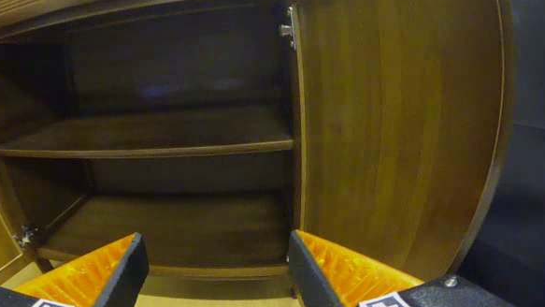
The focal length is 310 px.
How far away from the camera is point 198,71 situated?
2.103 feet

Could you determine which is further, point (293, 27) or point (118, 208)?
point (118, 208)

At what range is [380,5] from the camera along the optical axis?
0.474 feet

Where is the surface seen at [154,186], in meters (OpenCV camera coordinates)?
(-0.323, 0.114, 0.792)

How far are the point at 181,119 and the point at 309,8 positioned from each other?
0.35m

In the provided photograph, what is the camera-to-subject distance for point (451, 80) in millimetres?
109

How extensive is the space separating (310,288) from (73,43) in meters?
0.78

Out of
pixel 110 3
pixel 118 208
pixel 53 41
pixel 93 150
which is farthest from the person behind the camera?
pixel 118 208

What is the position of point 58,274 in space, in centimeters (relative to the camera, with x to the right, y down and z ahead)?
(-8.2, 6.2, 9.1)

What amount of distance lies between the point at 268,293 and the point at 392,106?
544 millimetres

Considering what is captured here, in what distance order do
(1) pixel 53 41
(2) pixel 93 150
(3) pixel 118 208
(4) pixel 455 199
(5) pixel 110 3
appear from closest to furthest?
1. (4) pixel 455 199
2. (5) pixel 110 3
3. (2) pixel 93 150
4. (1) pixel 53 41
5. (3) pixel 118 208

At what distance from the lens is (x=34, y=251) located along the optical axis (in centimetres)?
47.8

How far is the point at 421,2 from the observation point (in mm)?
110

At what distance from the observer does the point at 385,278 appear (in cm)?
10.2

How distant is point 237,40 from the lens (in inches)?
24.47

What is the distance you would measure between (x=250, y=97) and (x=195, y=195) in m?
0.33

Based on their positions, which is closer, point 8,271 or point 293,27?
point 293,27

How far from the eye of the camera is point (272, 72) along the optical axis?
0.66 m

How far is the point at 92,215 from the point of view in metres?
0.66

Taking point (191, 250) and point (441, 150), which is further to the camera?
point (191, 250)

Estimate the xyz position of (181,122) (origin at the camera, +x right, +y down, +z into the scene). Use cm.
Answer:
(-16.0, -6.1, 50.9)

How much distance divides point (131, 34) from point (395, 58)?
2.116 feet
